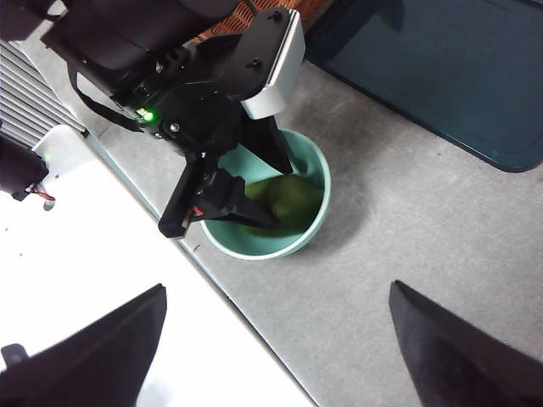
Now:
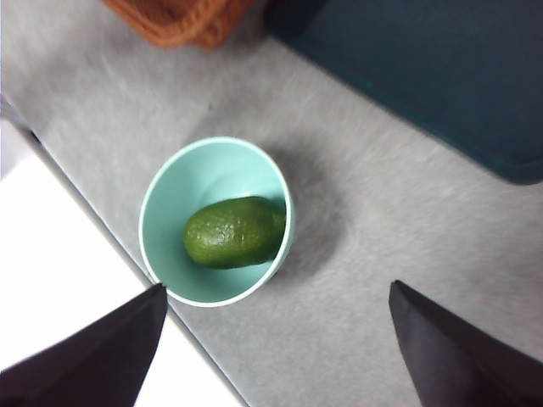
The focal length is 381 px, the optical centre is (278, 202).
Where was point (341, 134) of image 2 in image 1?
[365, 134]
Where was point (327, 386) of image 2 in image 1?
[352, 339]
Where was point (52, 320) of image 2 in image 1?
[100, 292]
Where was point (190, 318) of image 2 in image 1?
[230, 287]
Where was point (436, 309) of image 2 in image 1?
on the gripper
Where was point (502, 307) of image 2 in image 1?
[501, 268]
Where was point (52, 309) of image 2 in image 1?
[101, 282]
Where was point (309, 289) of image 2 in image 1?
[336, 259]
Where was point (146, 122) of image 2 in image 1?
hidden
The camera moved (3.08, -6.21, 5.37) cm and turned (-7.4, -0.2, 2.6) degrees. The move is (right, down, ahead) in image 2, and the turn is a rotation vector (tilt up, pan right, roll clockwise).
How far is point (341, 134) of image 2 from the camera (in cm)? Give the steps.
In image 1: (365, 134)
Lens distortion: small
With the camera's turn undone = (365, 134) rotated by (7.4, 0.2, -2.6) degrees = (365, 78)
Shift in y = 78 - 134 = -56 px
Pixels from centre = 78 - 202 = -124 px
Depth = (focal length × move down - pixels from centre × move ahead) / shift = (381 × (-6.21) - (-124) × 5.37) / (-56) = (-2366.01 - (-665.88)) / (-56) = -1700.13 / (-56) = 30.4 cm
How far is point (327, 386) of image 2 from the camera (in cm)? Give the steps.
In image 1: (352, 339)
Lens distortion: small
With the camera's turn undone = (352, 339) rotated by (7.4, 0.2, -2.6) degrees = (356, 282)
Shift in y = 282 - 386 = -104 px
Pixels from centre = 282 - 202 = 80 px
Depth = (focal length × move down - pixels from centre × move ahead) / shift = (381 × (-6.21) - 80 × 5.37) / (-104) = (-2366.01 - 429.6) / (-104) = -2795.61 / (-104) = 26.9 cm
